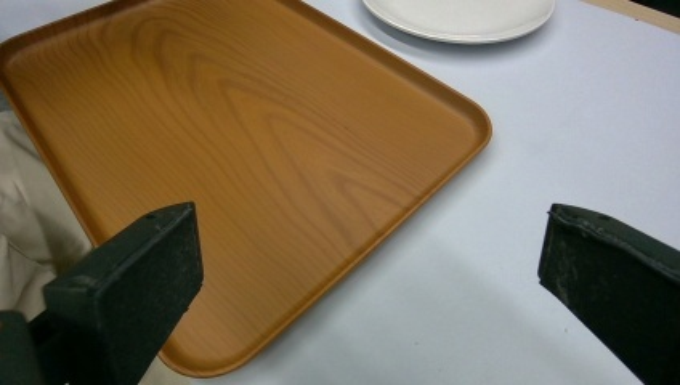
distance the surface at (122, 140) to the tray located at (241, 145) - 0.09 m
the plate located at (461, 16) camera depth - 0.36 m
measured depth of the tray located at (241, 145) - 0.26 m
proximity winner the surface at (259, 137) vs the surface at (289, 71) - the surface at (259, 137)
